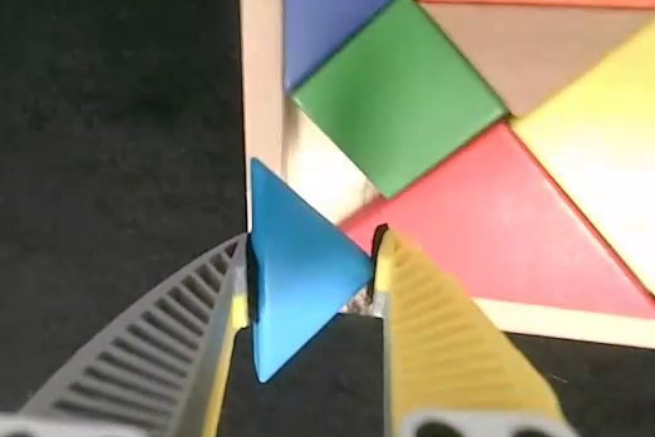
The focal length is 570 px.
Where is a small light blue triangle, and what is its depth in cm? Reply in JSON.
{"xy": [291, 270], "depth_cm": 11.4}
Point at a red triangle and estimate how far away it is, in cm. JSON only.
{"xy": [489, 221], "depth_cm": 14.5}
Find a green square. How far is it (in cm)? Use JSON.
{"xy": [402, 96], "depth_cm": 13.6}
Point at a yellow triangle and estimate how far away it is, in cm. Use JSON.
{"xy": [629, 160], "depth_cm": 13.3}
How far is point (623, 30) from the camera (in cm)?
12.2
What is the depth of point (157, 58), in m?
0.149
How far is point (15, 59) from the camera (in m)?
0.157
